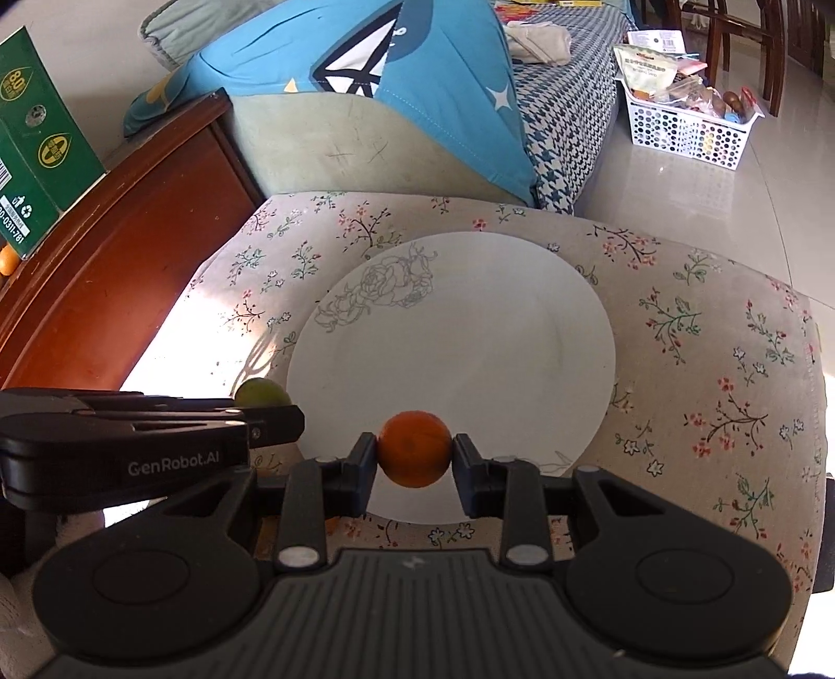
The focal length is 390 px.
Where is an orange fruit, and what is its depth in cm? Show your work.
Pixel: (415, 454)
Opposite edges: (414, 410), (414, 488)
Apparent size = 488 − 410 = 78 px
True size ≈ 2.8 cm
Distance from the camera = focal length × true size ÷ apparent size = 390 × 2.8 ÷ 78 = 14.0 cm
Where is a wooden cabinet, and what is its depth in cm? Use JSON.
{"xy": [104, 271], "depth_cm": 29.5}
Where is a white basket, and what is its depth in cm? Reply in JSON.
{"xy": [689, 125], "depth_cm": 71.3}
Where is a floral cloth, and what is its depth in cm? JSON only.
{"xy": [704, 365], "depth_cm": 19.0}
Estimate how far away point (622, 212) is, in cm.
77.2
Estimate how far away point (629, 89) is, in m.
0.743
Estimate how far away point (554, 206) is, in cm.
36.7
